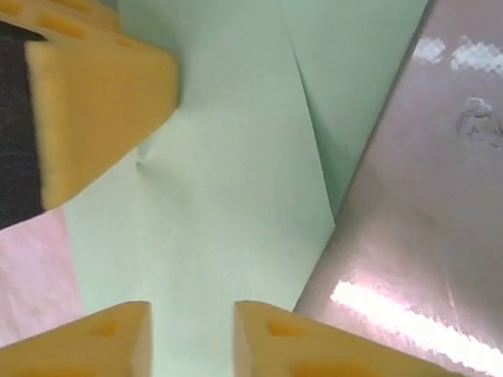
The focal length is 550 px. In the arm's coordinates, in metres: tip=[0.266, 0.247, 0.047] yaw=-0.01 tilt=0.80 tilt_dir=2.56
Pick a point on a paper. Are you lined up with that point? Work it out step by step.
Paper: pixel (210, 223)
Where the gripper would land if it went straight down: (303, 273)
Error right in the image ~ -0.026 m
Error up in the image ~ 0.008 m
Image right, in the arm's axes = (cos(yaw), sin(yaw)) = (cos(-0.01), sin(-0.01)) = (1.000, -0.010)
Image up, in the arm's axes = (-sin(yaw), cos(yaw)) = (0.010, 1.000)
Move = error right * image right + error up * image up = -0.026 * (1.000, -0.010) + 0.008 * (0.010, 1.000) = (-0.026, 0.008) m
Target = tip + move = (0.266, 0.247) + (-0.026, 0.008) = (0.240, 0.255) m
Distance to move = sqrt((-0.026)**2 + 0.008**2) = 0.027 m
Lined up (within 0.02 m)? 0.027 >= 0.02, so no
